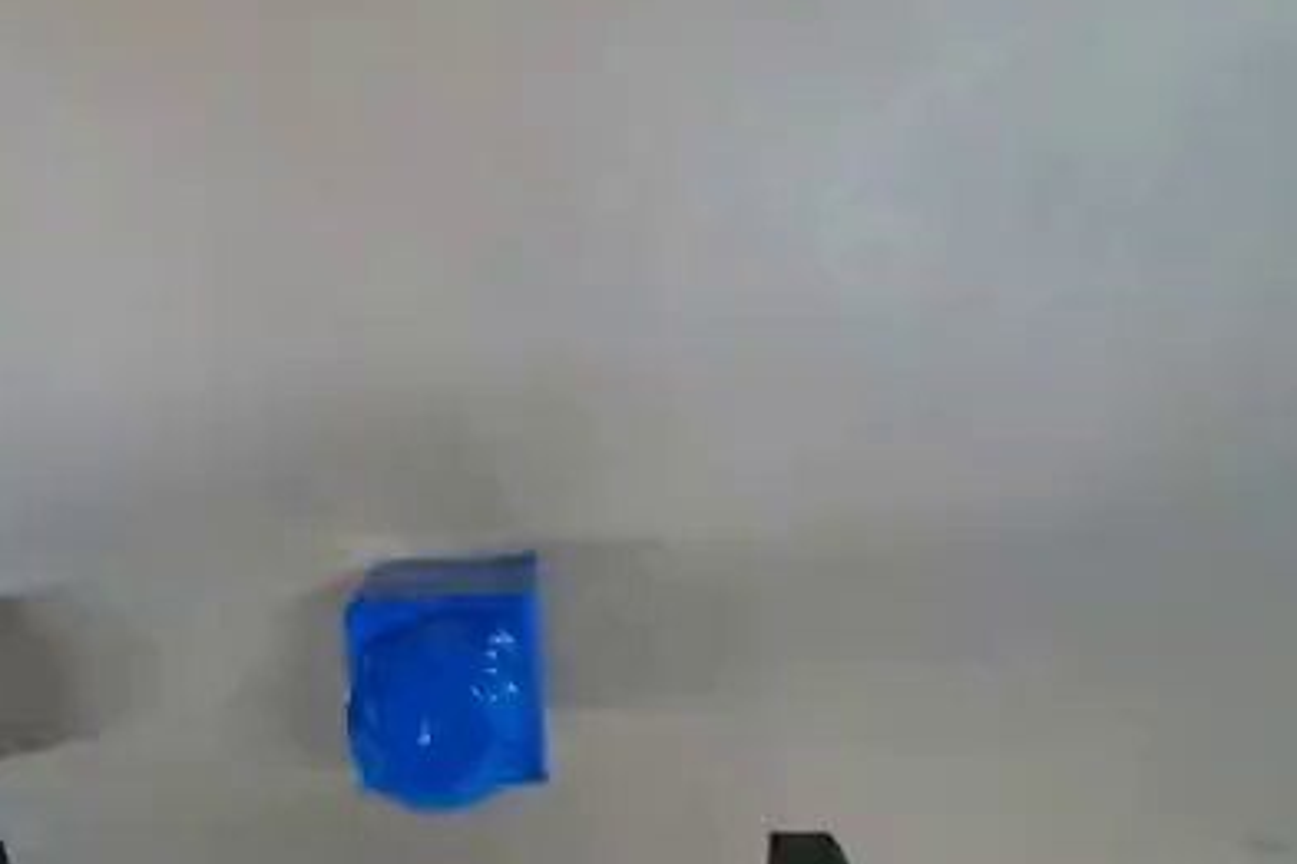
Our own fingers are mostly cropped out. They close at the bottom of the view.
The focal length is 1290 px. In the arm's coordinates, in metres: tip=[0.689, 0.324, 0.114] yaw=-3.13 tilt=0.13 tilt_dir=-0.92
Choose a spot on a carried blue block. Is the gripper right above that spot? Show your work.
Carried blue block: at (445, 713)
Going straight down, the gripper lands at: (455, 708)
Gap right in the picture ≈ -0.002 m
Gap up in the picture ≈ -0.001 m
Picture right, in the arm's axes = (cos(yaw), sin(yaw)) = (cos(-3.13), sin(-3.13)) = (-1.000, -0.012)
Picture up, in the arm's axes = (-sin(yaw), cos(yaw)) = (0.012, -1.000)
Move = gap right · picture right + gap up · picture up = -0.002 · (-1.000, -0.012) + (-0.001) · (0.012, -1.000) = (0.002, 0.001) m
Target = tip + move = (0.689, 0.324) + (0.002, 0.001) = (0.691, 0.325) m
Length of the move = √(0.002² + 0.001²) = 0.002 m
Lined up (within 0.02 m)? 0.002 < 0.02, so yes
